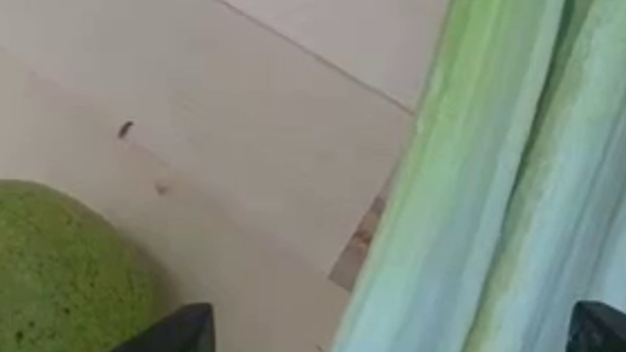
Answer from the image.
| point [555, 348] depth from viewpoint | 13 cm. |
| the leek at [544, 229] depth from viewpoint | 12 cm. |
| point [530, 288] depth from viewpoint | 12 cm. |
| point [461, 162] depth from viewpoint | 13 cm. |
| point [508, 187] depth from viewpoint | 12 cm. |
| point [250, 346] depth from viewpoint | 18 cm. |
